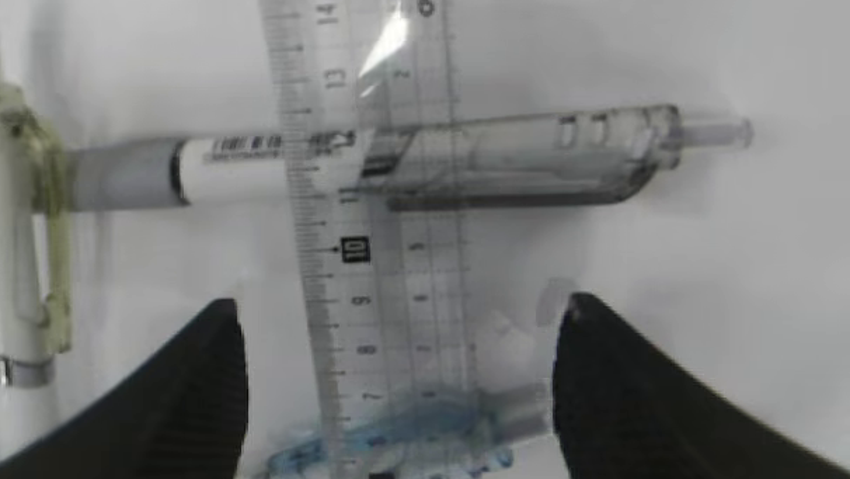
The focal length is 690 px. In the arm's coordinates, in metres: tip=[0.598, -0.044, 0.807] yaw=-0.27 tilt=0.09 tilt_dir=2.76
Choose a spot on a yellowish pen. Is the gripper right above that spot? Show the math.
Yellowish pen: pixel (2, 242)
Where the gripper would land: (400, 287)
Error right in the image ≈ -0.065 m
Error up in the image ≈ 0.015 m
Image right, in the arm's axes = (cos(yaw), sin(yaw)) = (cos(-0.27), sin(-0.27)) = (0.964, -0.267)
Image up, in the arm's axes = (-sin(yaw), cos(yaw)) = (0.267, 0.964)
Move = error right × image right + error up × image up = -0.065 × (0.964, -0.267) + 0.015 × (0.267, 0.964) = (-0.059, 0.032) m
Target = tip + move = (0.598, -0.044) + (-0.059, 0.032) = (0.539, -0.012) m
Distance to move = √((-0.059)² + 0.032²) = 0.067 m
Lined up (within 0.02 m)? 0.067 ≥ 0.02, so no
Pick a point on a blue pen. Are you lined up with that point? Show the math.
Blue pen: pixel (415, 443)
Where the gripper would land: (400, 287)
Error right in the image ≈ 0.003 m
Error up in the image ≈ -0.030 m
Image right, in the arm's axes = (cos(yaw), sin(yaw)) = (cos(-0.27), sin(-0.27)) = (0.964, -0.267)
Image up, in the arm's axes = (-sin(yaw), cos(yaw)) = (0.267, 0.964)
Move = error right × image right + error up × image up = 0.003 × (0.964, -0.267) + (-0.030) × (0.267, 0.964) = (-0.005, -0.030) m
Target = tip + move = (0.598, -0.044) + (-0.005, -0.030) = (0.593, -0.074) m
Distance to move = √((-0.005)² + (-0.030)²) = 0.030 m
Lined up (within 0.02 m)? 0.030 ≥ 0.02, so no
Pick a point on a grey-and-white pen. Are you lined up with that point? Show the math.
Grey-and-white pen: pixel (234, 169)
Where the gripper would land: (400, 287)
Error right in the image ≈ -0.029 m
Error up in the image ≈ 0.024 m
Image right, in the arm's axes = (cos(yaw), sin(yaw)) = (cos(-0.27), sin(-0.27)) = (0.964, -0.267)
Image up, in the arm's axes = (-sin(yaw), cos(yaw)) = (0.267, 0.964)
Move = error right × image right + error up × image up = -0.029 × (0.964, -0.267) + 0.024 × (0.267, 0.964) = (-0.022, 0.031) m
Target = tip + move = (0.598, -0.044) + (-0.022, 0.031) = (0.576, -0.013) m
Distance to move = √((-0.022)² + 0.031²) = 0.038 m
Lined up (within 0.02 m)? 0.038 ≥ 0.02, so no
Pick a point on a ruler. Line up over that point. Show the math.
Ruler: pixel (375, 142)
Where the gripper would land: (400, 287)
Error right in the image ≈ -0.005 m
Error up in the image ≈ 0.030 m
Image right, in the arm's axes = (cos(yaw), sin(yaw)) = (cos(-0.27), sin(-0.27)) = (0.964, -0.267)
Image up, in the arm's axes = (-sin(yaw), cos(yaw)) = (0.267, 0.964)
Move = error right × image right + error up × image up = -0.005 × (0.964, -0.267) + 0.030 × (0.267, 0.964) = (0.003, 0.030) m
Target = tip + move = (0.598, -0.044) + (0.003, 0.030) = (0.601, -0.014) m
Distance to move = √(0.003² + 0.030²) = 0.030 m
Already lined up (within 0.02 m)? 0.030 ≥ 0.02, so no
